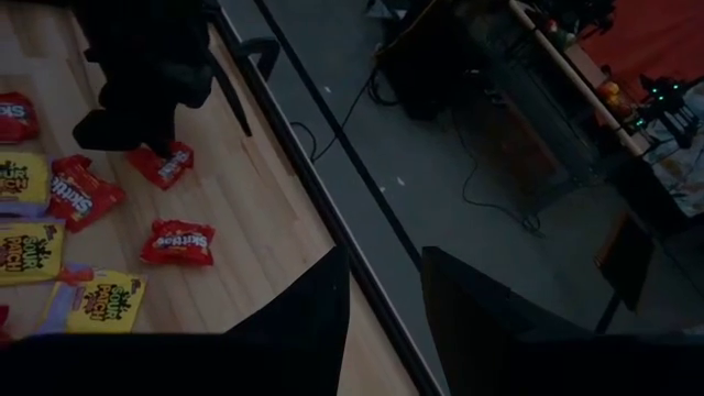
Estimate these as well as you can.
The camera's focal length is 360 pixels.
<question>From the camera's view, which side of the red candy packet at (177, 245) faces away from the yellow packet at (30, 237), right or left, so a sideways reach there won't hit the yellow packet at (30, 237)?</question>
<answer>Right.</answer>
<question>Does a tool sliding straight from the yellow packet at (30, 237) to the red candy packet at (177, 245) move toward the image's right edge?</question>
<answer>Yes.</answer>
